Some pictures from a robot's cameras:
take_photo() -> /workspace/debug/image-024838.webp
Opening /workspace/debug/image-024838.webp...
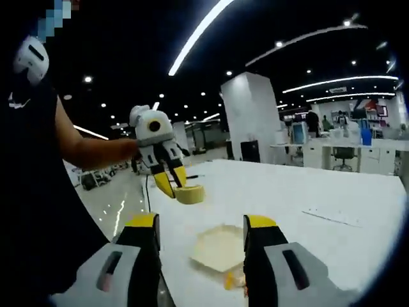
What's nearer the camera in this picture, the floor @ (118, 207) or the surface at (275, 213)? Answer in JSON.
{"answer": "surface at (275, 213)"}
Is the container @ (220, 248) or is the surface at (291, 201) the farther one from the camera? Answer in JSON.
{"answer": "surface at (291, 201)"}
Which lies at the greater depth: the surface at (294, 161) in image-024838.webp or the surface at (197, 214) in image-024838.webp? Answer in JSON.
{"answer": "surface at (294, 161) in image-024838.webp"}
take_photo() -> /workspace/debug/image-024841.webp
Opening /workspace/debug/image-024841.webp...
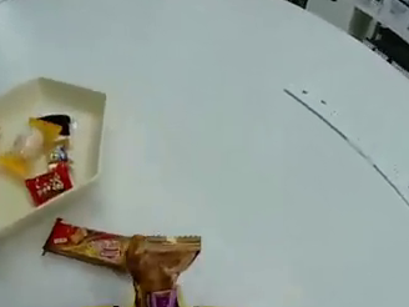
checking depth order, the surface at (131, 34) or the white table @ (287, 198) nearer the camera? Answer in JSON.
{"answer": "white table @ (287, 198)"}
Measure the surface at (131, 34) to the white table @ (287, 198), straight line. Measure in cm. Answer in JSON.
{"answer_cm": 40.3}
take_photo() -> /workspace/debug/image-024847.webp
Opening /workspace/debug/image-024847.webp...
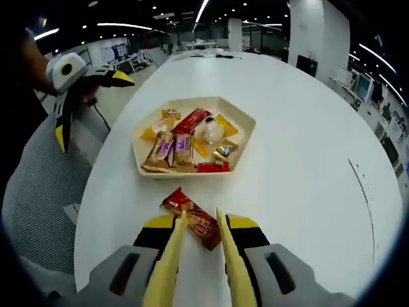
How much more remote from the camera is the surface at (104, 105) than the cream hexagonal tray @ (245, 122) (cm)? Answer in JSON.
{"answer_cm": 239.1}
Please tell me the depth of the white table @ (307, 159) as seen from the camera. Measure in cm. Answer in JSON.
{"answer_cm": 19.2}
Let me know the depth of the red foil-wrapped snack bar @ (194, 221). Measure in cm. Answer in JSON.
{"answer_cm": 14.2}
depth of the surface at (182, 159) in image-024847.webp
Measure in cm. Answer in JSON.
{"answer_cm": 18.2}
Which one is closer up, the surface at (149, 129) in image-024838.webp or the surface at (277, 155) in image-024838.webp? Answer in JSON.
{"answer": "surface at (149, 129) in image-024838.webp"}
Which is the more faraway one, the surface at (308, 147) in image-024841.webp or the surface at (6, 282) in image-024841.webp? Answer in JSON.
{"answer": "surface at (308, 147) in image-024841.webp"}
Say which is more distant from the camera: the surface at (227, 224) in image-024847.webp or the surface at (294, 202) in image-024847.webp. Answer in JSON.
{"answer": "surface at (294, 202) in image-024847.webp"}
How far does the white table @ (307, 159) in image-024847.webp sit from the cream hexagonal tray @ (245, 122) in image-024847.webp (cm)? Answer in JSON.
{"answer_cm": 13.6}
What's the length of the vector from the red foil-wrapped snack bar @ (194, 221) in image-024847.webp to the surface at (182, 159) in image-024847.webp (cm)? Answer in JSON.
{"answer_cm": 8.1}
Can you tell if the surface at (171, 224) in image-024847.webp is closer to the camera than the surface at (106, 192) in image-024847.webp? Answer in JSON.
{"answer": true}
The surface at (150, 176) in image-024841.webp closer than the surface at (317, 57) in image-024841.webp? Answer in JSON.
{"answer": true}
